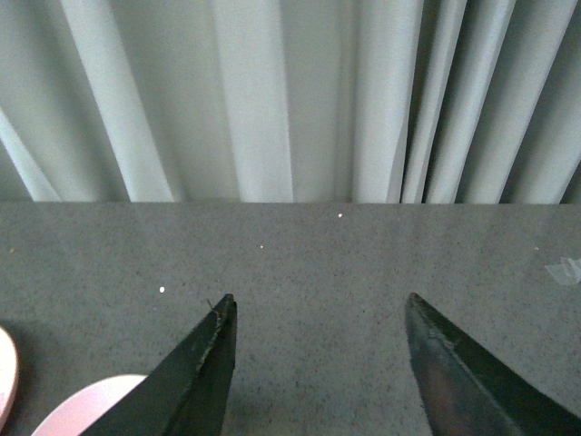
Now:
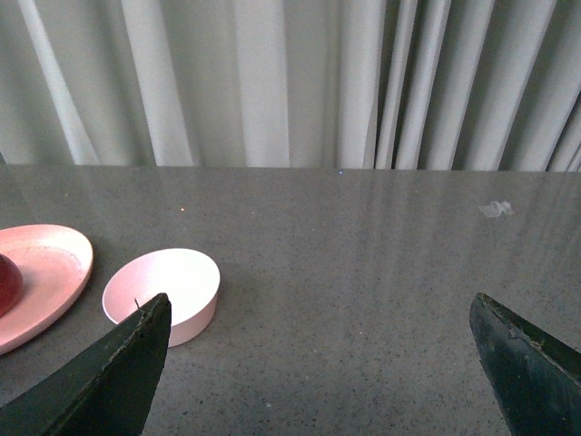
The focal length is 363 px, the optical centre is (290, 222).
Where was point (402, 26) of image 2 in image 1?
[447, 25]
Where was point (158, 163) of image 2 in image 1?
[132, 199]
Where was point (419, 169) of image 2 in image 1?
[459, 203]
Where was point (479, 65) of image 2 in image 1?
[549, 75]
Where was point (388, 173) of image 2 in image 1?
[419, 211]
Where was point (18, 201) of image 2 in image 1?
out of view
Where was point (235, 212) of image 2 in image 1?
[223, 279]
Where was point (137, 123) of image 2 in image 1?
[103, 150]
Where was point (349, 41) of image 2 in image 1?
[371, 46]
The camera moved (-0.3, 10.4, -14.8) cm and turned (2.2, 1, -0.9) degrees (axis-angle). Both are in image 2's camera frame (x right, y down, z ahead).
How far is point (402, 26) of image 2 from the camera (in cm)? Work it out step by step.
Same point in image 1: (447, 25)
Lens distortion: small
With the camera's turn undone = (447, 25) rotated by (-2.2, -1, 0.9) degrees = (439, 46)
Shift in x = 439 - 402 = 37 px
Pixels from centre = 439 - 290 = 149 px
Depth = (focal length * move right - pixels from centre * move ahead) / shift = (363 * (-0.3) - 149 * (-14.8)) / 37 = (-108.9 - (-2205.2)) / 37 = 2096.3 / 37 = 56.7 cm
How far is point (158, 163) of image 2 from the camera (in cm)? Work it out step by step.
Same point in image 1: (132, 199)
Lens distortion: small
With the camera's turn undone = (132, 199) rotated by (-2.2, -1, 0.9) degrees = (125, 210)
Shift in y = 210 - 163 = 47 px
Pixels from centre = 210 - 222 = -12 px
Depth = (focal length * move down - pixels from centre * move ahead) / shift = (363 * 10.4 - (-12) * (-14.8)) / 47 = (3775.2 - 177.6) / 47 = 3597.6 / 47 = 76.5 cm
